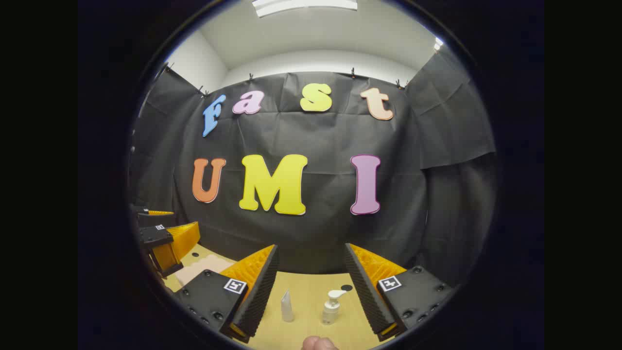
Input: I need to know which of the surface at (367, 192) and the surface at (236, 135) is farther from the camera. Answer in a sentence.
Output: I think the surface at (236, 135).
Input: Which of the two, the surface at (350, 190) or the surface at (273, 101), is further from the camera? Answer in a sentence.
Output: The surface at (273, 101) is more distant.
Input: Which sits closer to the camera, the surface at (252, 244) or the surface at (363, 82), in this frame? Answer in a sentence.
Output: It's the surface at (252, 244).
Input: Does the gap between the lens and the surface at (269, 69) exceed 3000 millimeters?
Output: No
